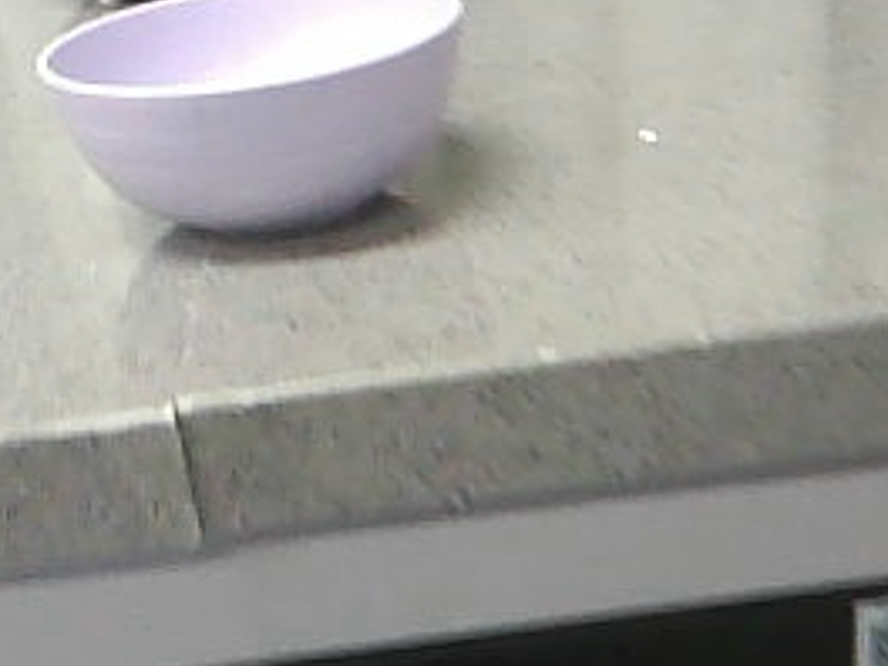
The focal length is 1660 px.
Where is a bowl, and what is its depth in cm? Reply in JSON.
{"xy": [267, 105], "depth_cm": 47.4}
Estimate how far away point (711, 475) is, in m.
0.449
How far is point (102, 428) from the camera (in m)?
0.426
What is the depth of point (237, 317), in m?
0.475
